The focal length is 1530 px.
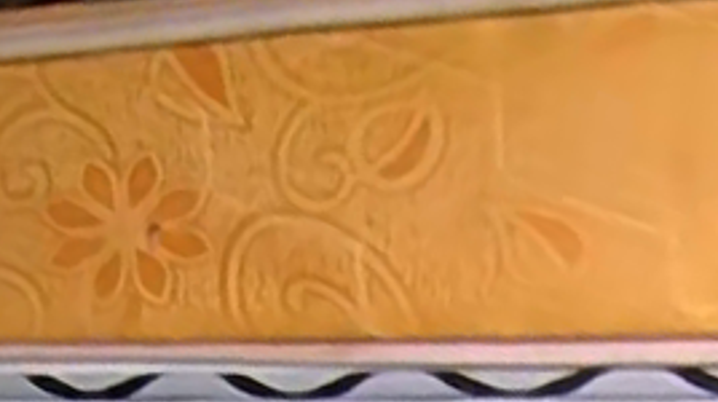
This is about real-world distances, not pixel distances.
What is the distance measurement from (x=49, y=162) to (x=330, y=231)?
0.162 m

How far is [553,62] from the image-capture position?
0.724 m

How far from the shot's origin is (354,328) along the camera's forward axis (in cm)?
76.8

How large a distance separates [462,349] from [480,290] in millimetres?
31

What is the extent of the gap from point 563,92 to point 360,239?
12.5 cm

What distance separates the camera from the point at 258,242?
0.782m

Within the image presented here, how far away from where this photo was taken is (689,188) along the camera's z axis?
71.5cm

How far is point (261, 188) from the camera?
779 mm

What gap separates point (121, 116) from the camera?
0.797m

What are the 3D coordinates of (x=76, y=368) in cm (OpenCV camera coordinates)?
(-15.1, 9.0, 82.0)

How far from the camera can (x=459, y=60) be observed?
29.10 inches

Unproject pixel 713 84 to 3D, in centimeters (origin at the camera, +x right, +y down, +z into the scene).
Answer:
(16.2, -5.3, 70.4)

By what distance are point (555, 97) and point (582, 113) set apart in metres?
0.015

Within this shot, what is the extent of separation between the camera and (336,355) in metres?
0.770

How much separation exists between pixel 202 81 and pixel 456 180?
0.143 m

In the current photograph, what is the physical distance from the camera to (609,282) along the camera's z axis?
73.2 cm

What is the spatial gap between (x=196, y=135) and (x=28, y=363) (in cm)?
15.9

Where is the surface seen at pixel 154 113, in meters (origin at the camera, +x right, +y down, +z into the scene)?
(-0.107, -0.045, 0.793)
